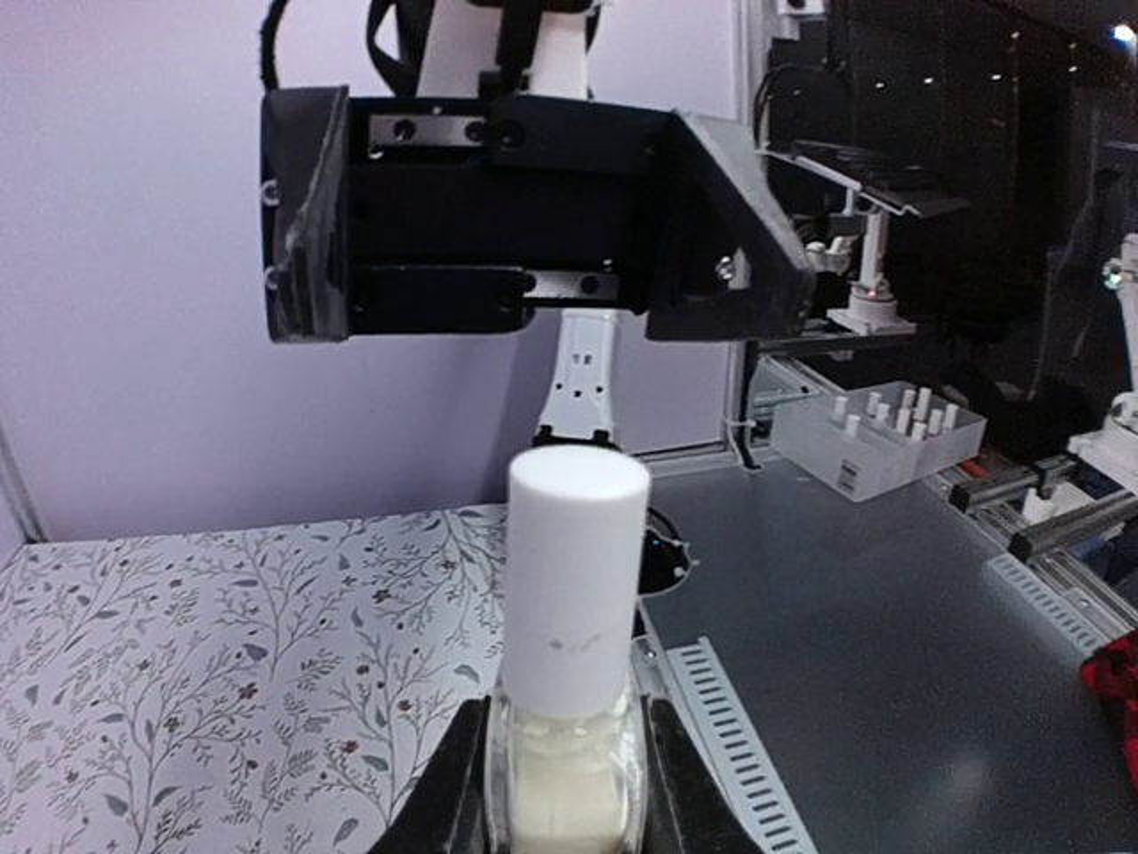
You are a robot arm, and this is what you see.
Input: Let's figure out how wide the white cap at (578, 499) is.
Output: I'd say 14 mm.
